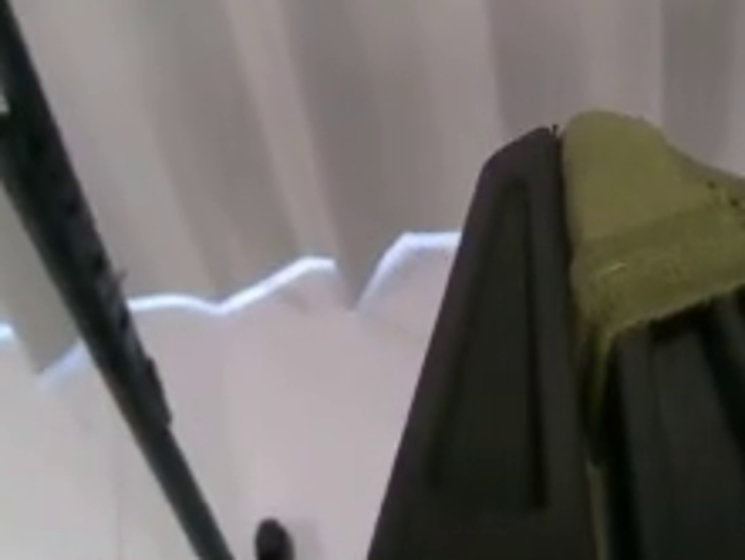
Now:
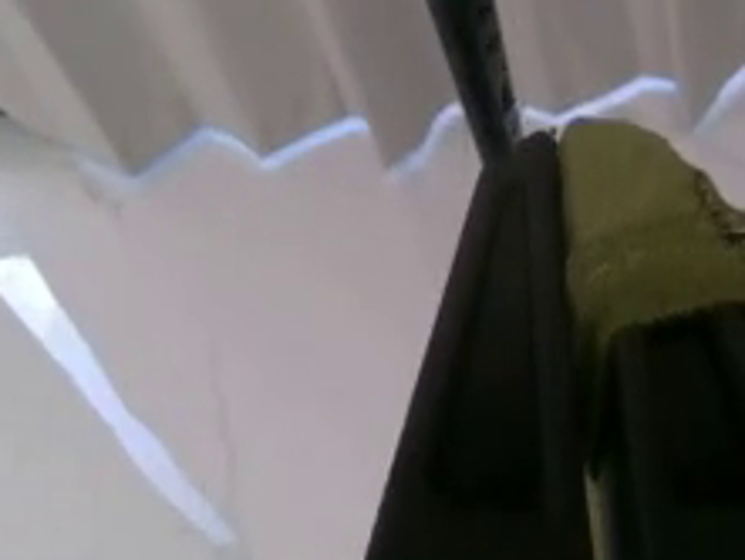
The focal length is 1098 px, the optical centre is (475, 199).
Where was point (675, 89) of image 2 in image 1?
[334, 267]
